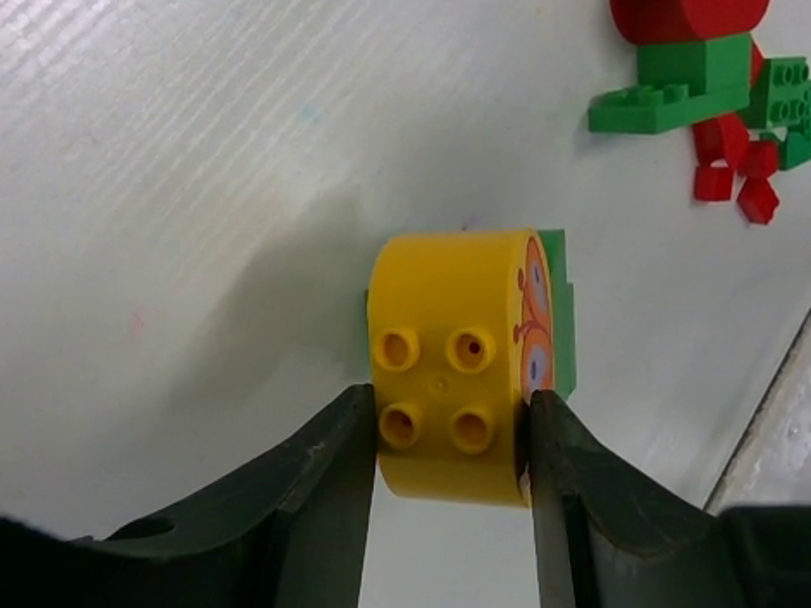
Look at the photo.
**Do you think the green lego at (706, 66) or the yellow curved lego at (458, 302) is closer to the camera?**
The yellow curved lego

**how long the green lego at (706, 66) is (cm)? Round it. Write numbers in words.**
Four centimetres

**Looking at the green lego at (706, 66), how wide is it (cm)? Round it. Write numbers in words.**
Two centimetres

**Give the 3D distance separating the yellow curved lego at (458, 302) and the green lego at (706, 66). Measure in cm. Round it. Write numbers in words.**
Seventeen centimetres

